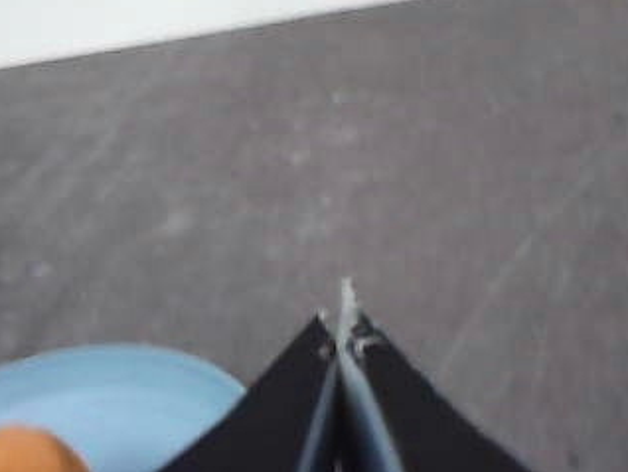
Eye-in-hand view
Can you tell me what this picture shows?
It's a blurry view of a dark, scuffed grey-brown surface, with a gripper's dark jaws at the bottom and part of a light blue dish holding something orange at the lower left.
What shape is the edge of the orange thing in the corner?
Its visible edge is rounded.
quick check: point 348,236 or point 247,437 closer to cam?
Point 247,437.
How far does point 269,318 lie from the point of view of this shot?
Around 41.0 centimeters.
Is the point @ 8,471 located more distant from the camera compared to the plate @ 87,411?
No.
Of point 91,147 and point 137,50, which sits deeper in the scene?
Point 137,50.
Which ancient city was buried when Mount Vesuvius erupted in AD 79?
Pompeii was buried, along with nearby towns such as Herculaneum.
